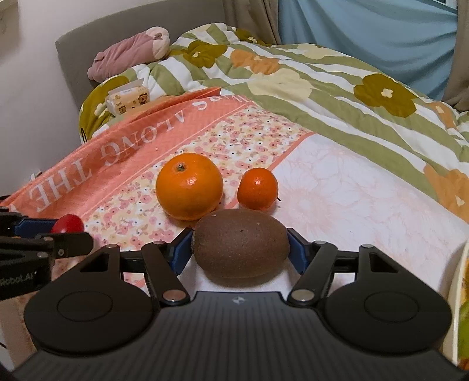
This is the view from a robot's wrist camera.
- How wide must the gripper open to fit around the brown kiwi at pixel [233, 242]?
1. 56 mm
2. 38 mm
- 1
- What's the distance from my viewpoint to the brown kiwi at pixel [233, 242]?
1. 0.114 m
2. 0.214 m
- 1
